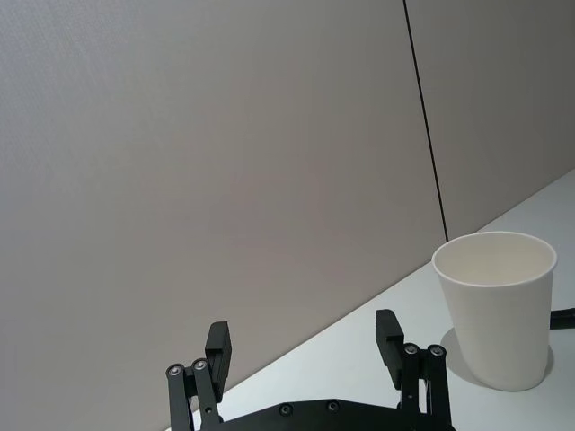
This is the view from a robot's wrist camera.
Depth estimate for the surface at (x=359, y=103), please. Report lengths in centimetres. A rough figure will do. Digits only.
42
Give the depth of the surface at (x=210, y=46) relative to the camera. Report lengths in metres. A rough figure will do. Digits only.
0.34
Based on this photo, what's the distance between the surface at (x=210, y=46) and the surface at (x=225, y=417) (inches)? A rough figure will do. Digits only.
14
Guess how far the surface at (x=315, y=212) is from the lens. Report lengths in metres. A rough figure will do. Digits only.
0.41
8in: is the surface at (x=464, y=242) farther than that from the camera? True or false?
True
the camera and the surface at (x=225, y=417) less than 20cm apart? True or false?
False
